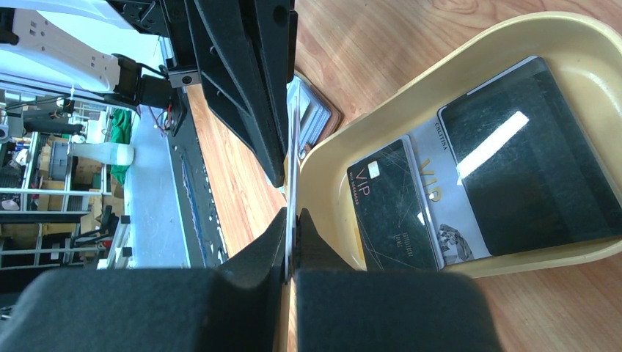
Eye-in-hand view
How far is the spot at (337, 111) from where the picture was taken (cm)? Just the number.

26.9

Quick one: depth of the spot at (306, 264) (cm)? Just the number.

8.2

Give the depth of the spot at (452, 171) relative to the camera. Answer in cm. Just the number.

18.0

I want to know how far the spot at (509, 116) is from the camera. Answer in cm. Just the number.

15.7

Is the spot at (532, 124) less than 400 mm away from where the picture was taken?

Yes

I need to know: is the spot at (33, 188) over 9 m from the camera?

No

